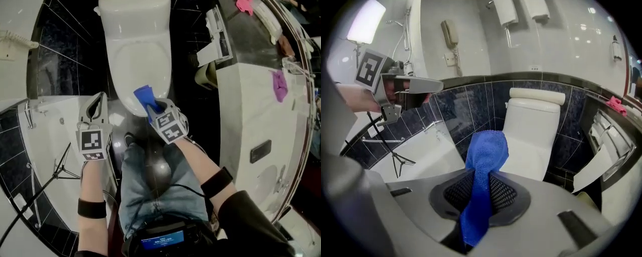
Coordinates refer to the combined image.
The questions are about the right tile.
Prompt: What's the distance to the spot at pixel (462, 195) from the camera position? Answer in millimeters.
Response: 73

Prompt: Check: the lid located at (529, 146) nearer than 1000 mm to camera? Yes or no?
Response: Yes.

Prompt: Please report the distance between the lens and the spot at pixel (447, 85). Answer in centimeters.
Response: 40.1

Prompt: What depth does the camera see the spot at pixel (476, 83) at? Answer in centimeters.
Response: 56.5

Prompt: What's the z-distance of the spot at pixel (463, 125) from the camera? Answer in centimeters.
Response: 59.6

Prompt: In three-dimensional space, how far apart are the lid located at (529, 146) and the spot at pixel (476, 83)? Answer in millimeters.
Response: 637

